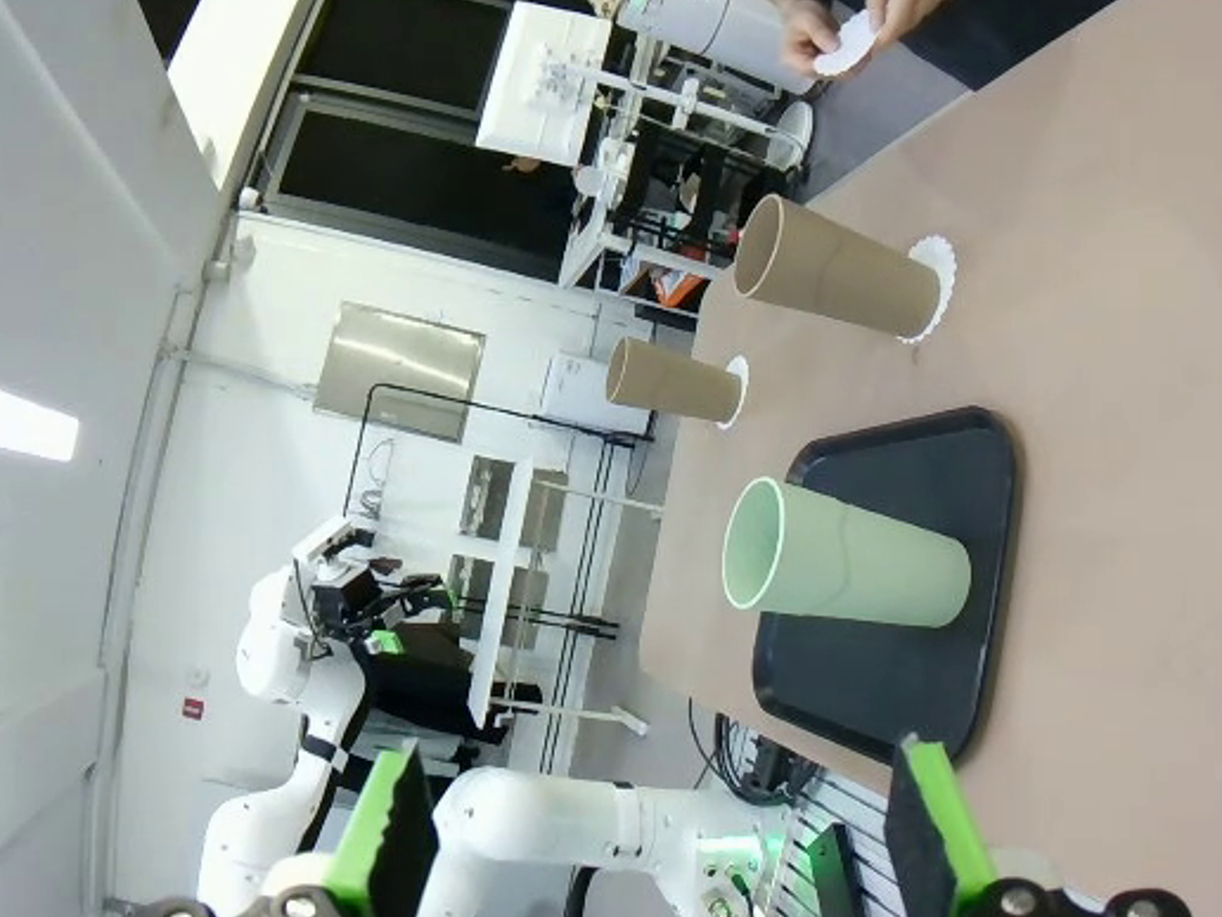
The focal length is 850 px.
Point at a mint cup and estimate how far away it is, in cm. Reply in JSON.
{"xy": [806, 555], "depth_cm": 51.0}
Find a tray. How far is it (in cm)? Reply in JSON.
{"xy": [863, 685], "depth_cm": 66.4}
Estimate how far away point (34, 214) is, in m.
2.196
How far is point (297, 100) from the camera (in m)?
4.373
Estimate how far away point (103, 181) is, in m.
2.638
